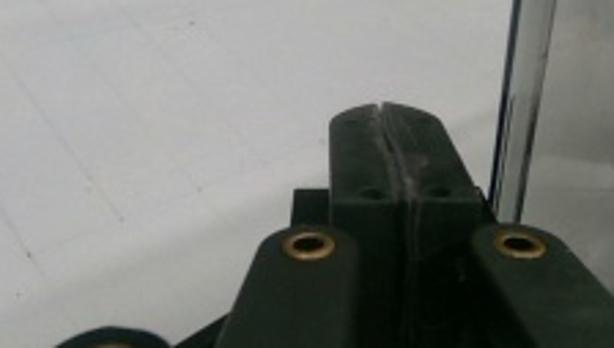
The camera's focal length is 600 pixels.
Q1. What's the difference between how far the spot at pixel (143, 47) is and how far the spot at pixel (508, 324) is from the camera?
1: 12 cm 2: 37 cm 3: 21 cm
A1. 3

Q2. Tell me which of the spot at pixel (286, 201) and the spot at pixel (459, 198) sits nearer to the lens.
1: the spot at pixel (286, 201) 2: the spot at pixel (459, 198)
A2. 2

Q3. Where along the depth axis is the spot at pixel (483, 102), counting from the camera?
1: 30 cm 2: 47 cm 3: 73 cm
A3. 1

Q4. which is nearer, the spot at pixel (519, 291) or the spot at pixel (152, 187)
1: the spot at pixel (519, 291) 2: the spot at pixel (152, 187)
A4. 1

